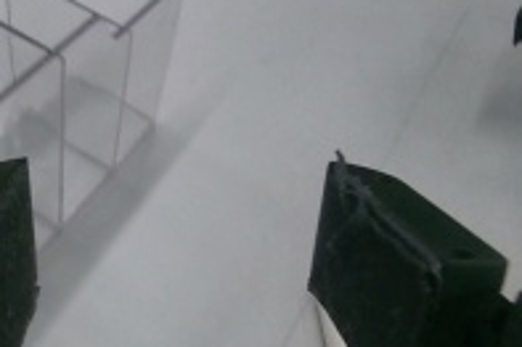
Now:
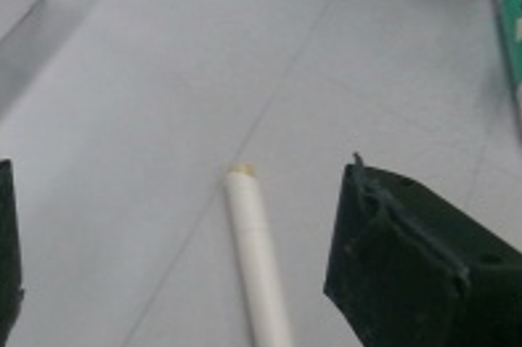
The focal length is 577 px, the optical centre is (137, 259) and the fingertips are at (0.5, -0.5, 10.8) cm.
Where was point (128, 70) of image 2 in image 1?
[227, 191]
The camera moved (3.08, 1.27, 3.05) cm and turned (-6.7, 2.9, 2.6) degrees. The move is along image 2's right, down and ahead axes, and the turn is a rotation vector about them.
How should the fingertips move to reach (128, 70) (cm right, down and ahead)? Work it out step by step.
In image 1: (227, 191)
Lens distortion: small
With the camera's turn undone = (227, 191) rotated by (6.7, -2.9, -2.6) degrees = (194, 119)
Parallax in x = 194 - 128 = 66 px
Pixels from centre = 194 - 137 = 57 px
Depth = (focal length * move right - pixels from centre * move ahead) / parallax = (577 * 3.08 - 57 * 3.05) / 66 = (1777.16 - 173.85) / 66 = 1603.31 / 66 = 24.3 cm
Right of the camera = (x - centre x) * depth / focal length = (128 - 137) * 24.3 / 577 = -0.4 cm
Down from the camera = (y - centre y) * depth / focal length = (70 - 259) * 24.3 / 577 = -8.0 cm
Offset = (right, down, depth) - fingertips = (-0.4, -8.0, 24.3) - (0.5, -0.5, 10.8) = (-0.9, -7.5, 13.5) cm
Between the fingers? no
